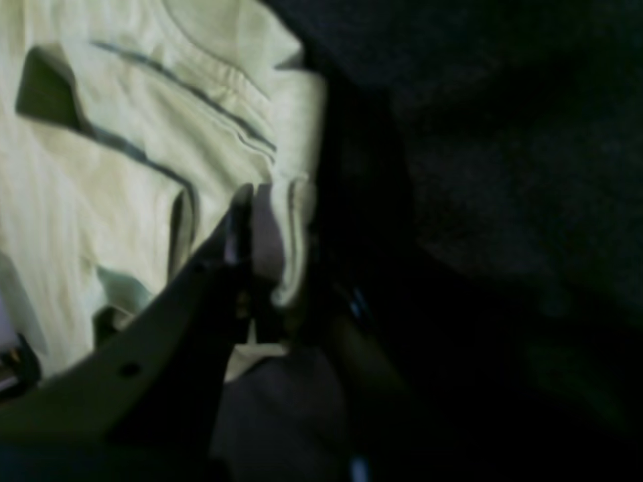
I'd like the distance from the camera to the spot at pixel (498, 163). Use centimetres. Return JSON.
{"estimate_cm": 7.5}
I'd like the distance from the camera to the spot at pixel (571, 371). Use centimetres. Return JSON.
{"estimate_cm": 7.8}
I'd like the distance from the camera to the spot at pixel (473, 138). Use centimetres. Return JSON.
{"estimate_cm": 7.7}
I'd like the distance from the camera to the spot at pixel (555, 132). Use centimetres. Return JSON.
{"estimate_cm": 6.9}
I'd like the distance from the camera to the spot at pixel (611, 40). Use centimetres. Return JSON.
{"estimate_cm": 6.1}
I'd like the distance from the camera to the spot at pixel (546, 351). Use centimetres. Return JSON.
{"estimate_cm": 8.0}
